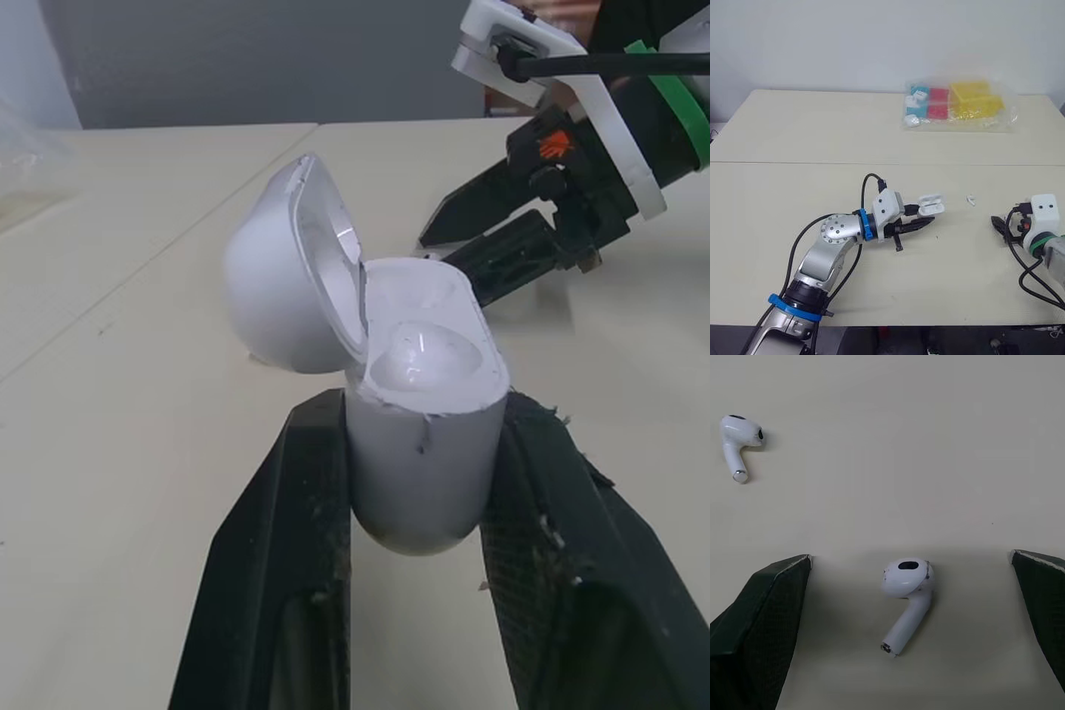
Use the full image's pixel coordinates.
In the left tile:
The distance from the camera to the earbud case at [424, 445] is 6.9cm.
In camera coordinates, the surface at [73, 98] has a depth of 77.9cm.
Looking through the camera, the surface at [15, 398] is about 26.0cm away.
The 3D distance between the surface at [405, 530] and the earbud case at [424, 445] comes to 1.4cm.
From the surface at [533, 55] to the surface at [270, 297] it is 17.4cm.
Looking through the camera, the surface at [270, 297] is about 7.2cm away.
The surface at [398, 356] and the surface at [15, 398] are 24.5cm apart.
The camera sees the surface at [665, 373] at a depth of 22.3cm.
